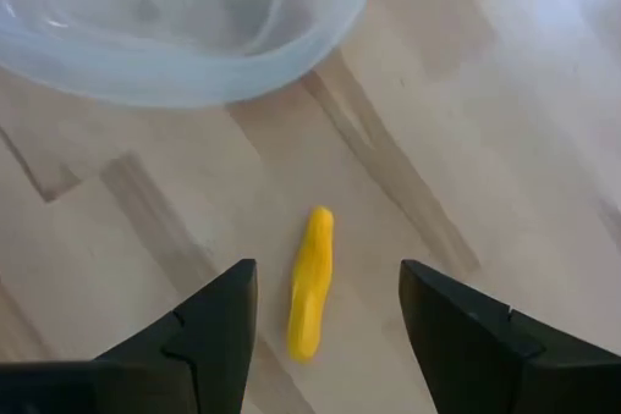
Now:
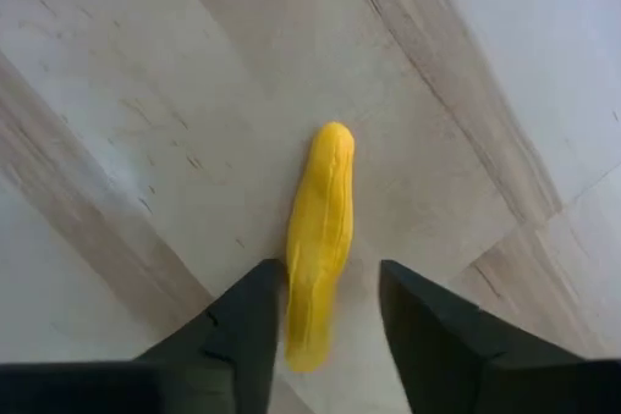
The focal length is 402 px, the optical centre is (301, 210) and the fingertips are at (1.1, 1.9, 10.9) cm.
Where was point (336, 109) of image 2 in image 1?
[324, 200]
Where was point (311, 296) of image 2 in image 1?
[305, 311]
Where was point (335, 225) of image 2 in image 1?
[320, 267]
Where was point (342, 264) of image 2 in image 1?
[325, 292]
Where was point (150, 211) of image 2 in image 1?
[213, 258]
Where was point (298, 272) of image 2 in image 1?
[297, 297]
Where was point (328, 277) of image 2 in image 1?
[316, 299]
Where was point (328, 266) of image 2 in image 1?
[316, 293]
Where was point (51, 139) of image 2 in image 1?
[165, 216]
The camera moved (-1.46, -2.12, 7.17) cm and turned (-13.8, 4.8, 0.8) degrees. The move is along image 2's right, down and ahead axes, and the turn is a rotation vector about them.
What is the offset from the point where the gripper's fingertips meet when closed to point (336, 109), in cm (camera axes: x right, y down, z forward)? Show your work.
Match in image 1: (324, 200)
Lens distortion: small
Corrected for the turn = (324, 200) rotated by (13.8, -4.8, -0.8) degrees = (290, 101)
Shift in x = 290 − 336 = -46 px
Pixels from centre = 290 − 301 = -11 px
Depth = (focal length × move right − pixels from centre × move ahead) ÷ shift = (402 × (-1.46) − (-11) × 7.17) ÷ (-46) = (-586.92 − (-78.87)) ÷ (-46) = -508.05 ÷ (-46) = 11.0 cm
Right of the camera = (x − centre x) × depth ÷ focal length = (336 − 301) × 11.0 ÷ 402 = 1.0 cm
Down from the camera = (y − centre y) × depth ÷ focal length = (109 − 210) × 11.0 ÷ 402 = -2.8 cm
From the fingertips = (right, down, depth) − fingertips = (1.0, -2.8, 11.0) − (1.1, 1.9, 10.9) = (-0.1, -4.7, 0.1) cm
Would closing now pinch that exact spot? no
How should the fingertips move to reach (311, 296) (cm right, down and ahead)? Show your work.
Match in image 1: (305, 311)
Lens distortion: small
Corrected for the turn = (305, 311) rotated by (13.8, -4.8, -0.8) degrees = (272, 212)
Shift in y = 212 − 296 = -84 px
Pixels from centre = 212 − 210 = 2 px
Depth = (focal length × move down − pixels from centre × move ahead) ÷ shift = (402 × (-2.12) − 2 × 7.17) ÷ (-84) = (-852.24 − 14.34) ÷ (-84) = -866.58 ÷ (-84) = 10.3 cm
Right of the camera = (x − centre x) × depth ÷ focal length = (311 − 301) × 10.3 ÷ 402 = 0.3 cm
Down from the camera = (y − centre y) × depth ÷ focal length = (296 − 210) × 10.3 ÷ 402 = 2.2 cm
From the fingertips = (right, down, depth) − fingertips = (0.3, 2.2, 10.3) − (1.1, 1.9, 10.9) = (-0.8, 0.3, -0.6) cm
Would closing now pinch that exact spot? yes
